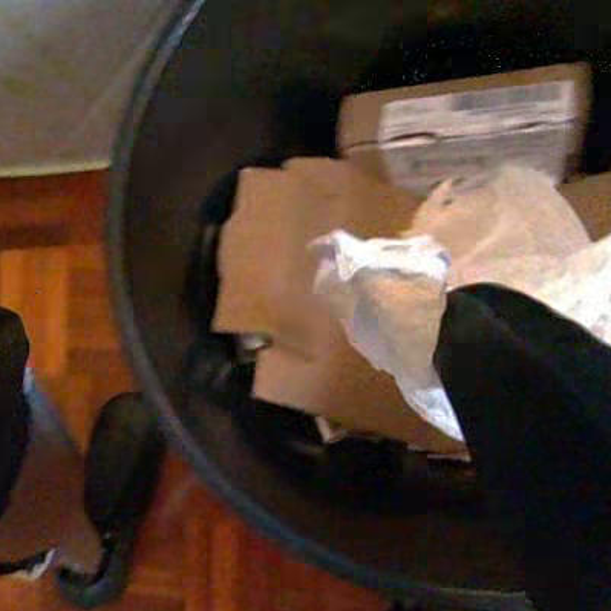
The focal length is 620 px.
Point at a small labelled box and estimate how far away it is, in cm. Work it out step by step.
Pixel: (477, 114)
Endpoints: (338, 141), (584, 121)
Size in the image = sqrt((584 - 338)^2 + (141 - 121)^2) = 247 px
Actual size: about 12.8 cm
Depth = focal length * actual size / size in the image = 620 * 12.8 / 247 = 32.1 cm
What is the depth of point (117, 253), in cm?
25.4
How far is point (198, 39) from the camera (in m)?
0.257
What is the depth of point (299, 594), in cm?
55.7
